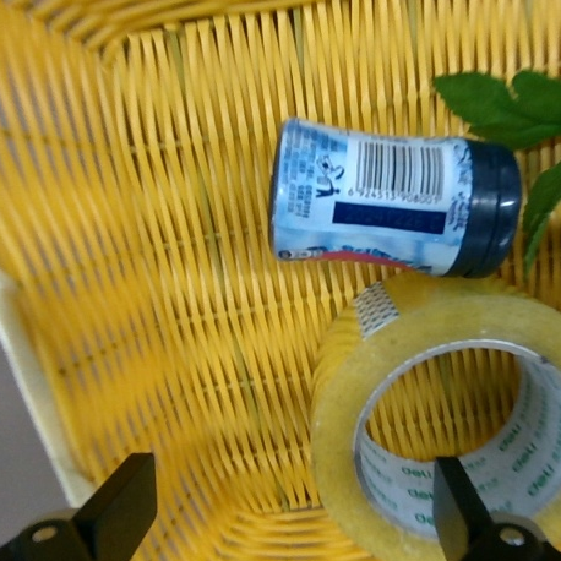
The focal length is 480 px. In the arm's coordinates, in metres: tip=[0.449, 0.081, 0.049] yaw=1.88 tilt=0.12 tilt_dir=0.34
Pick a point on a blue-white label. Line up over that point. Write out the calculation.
Blue-white label: pixel (396, 213)
Going straight down, the gripper lands at: (304, 403)
Error right in the image ≈ 0.033 m
Error up in the image ≈ 0.086 m
Image right, in the arm's axes = (cos(yaw), sin(yaw)) = (cos(1.88), sin(1.88)) = (-0.304, 0.953)
Image up, in the arm's axes = (-sin(yaw), cos(yaw)) = (-0.953, -0.304)
Move = error right * image right + error up * image up = 0.033 * (-0.304, 0.953) + 0.086 * (-0.953, -0.304) = (-0.092, 0.005) m
New position = tip + move = (0.449, 0.081) + (-0.092, 0.005) = (0.357, 0.086) m
Distance to move = sqrt((-0.092)^2 + 0.005^2) = 0.092 m
Already lined up (within 0.02 m)? 0.092 >= 0.02, so no
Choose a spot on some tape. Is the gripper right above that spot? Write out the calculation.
Tape: pixel (469, 415)
Going straight down, the gripper lands at: (304, 403)
Error right in the image ≈ 0.075 m
Error up in the image ≈ -0.008 m
Image right, in the arm's axes = (cos(yaw), sin(yaw)) = (cos(1.88), sin(1.88)) = (-0.304, 0.953)
Image up, in the arm's axes = (-sin(yaw), cos(yaw)) = (-0.953, -0.304)
Move = error right * image right + error up * image up = 0.075 * (-0.304, 0.953) + (-0.008) * (-0.953, -0.304) = (-0.015, 0.074) m
New position = tip + move = (0.449, 0.081) + (-0.015, 0.074) = (0.434, 0.155) m
Distance to move = sqrt((-0.015)^2 + 0.074^2) = 0.076 m
Lined up (within 0.02 m)? 0.076 >= 0.02, so no
